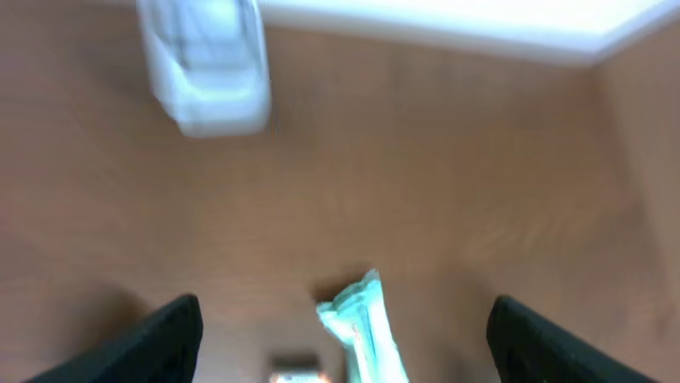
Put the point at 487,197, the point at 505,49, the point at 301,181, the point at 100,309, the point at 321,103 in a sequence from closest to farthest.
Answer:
the point at 100,309 < the point at 301,181 < the point at 321,103 < the point at 487,197 < the point at 505,49

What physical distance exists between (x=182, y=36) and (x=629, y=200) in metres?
0.827

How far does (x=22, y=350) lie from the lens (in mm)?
262

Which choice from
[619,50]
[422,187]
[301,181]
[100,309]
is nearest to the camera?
[100,309]

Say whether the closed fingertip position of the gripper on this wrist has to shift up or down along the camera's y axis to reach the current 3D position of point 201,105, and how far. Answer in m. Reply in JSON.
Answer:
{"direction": "up", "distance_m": 0.112}

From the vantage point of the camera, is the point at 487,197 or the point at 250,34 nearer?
the point at 250,34

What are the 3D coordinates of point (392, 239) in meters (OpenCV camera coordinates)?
(0.061, 0.059, 0.424)

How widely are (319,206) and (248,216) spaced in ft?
0.263

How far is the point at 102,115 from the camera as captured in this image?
0.320 m

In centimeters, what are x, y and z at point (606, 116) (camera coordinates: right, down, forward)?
(55.5, -15.9, 72.1)

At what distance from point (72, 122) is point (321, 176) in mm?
243

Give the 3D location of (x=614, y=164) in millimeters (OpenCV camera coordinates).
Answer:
(550, -55, 692)

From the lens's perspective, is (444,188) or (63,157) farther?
(444,188)

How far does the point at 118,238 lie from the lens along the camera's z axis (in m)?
0.304

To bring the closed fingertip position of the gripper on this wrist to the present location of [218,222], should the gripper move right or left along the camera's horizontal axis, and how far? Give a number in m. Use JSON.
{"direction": "left", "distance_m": 0.123}

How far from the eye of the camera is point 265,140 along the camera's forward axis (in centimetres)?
38.3

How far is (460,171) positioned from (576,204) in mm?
268

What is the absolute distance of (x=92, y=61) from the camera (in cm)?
32.7

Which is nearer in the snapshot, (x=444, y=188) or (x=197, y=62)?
(x=197, y=62)

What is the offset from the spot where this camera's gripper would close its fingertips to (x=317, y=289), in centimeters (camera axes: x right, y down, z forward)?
(-2.7, 7.1, 27.5)

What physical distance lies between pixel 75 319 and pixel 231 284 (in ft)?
0.406

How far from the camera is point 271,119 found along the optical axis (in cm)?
39.2

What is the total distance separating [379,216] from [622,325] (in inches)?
19.70

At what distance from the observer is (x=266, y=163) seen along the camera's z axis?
37.8 centimetres

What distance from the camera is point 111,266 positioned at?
0.973 ft

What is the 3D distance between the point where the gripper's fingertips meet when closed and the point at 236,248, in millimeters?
272

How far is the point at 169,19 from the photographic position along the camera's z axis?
288 mm
